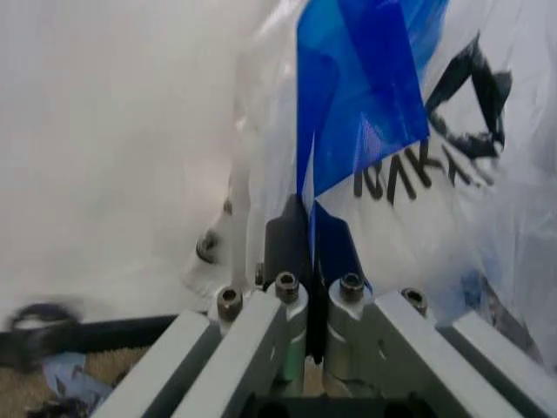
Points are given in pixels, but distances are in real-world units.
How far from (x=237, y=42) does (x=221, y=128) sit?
0.213 feet

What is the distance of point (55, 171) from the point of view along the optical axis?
26.0 centimetres

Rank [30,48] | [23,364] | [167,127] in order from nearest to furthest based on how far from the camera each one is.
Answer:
[30,48]
[167,127]
[23,364]

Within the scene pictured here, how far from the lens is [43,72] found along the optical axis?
219 millimetres

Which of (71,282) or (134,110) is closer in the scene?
(134,110)

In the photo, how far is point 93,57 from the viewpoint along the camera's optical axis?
224 millimetres

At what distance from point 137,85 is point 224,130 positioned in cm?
8.4

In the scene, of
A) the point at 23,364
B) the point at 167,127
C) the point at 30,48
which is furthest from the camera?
the point at 23,364

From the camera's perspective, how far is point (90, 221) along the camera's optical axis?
0.297 m

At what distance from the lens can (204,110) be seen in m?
0.274

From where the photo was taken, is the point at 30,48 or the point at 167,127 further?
the point at 167,127

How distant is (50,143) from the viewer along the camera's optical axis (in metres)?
0.246

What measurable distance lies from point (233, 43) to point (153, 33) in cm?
6.6

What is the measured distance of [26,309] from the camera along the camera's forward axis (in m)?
0.330

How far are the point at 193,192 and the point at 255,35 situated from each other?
14.0cm

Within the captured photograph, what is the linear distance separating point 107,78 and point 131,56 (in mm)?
25

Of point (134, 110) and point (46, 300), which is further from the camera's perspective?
point (46, 300)

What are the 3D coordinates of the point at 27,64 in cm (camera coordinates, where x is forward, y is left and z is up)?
(21.2, 18.9, 8.4)

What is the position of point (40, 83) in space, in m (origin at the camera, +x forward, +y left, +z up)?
(0.221, 0.187, 0.076)

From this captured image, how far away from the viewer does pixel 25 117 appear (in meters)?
0.230

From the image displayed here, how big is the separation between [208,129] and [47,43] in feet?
0.432

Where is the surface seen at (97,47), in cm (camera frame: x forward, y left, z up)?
(22.1, 14.2, 9.7)

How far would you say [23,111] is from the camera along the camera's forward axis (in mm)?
227
